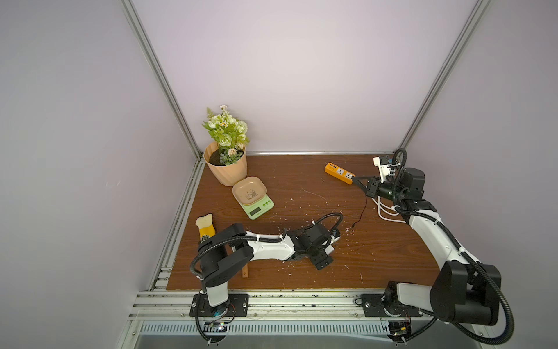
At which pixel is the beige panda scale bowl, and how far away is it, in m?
(249, 190), 1.029 m
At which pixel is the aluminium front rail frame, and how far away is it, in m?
(264, 305), 0.766 m
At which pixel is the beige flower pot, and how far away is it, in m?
(236, 174), 0.992 m
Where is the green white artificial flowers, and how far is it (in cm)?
(230, 134), 94.0 cm
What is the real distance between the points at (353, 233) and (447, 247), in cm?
47.5
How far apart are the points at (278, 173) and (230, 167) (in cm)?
29.5
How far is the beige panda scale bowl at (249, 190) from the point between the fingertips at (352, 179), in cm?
49.5
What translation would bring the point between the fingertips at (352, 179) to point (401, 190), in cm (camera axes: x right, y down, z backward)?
9.8, 2.9, 15.5
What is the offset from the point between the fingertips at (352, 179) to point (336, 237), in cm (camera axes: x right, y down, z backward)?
-6.5, 21.5, 2.0
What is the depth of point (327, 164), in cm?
114.4
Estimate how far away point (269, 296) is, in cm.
78.4
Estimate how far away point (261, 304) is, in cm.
76.6
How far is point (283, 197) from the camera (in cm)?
104.7
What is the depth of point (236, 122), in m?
0.943
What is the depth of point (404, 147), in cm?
118.7
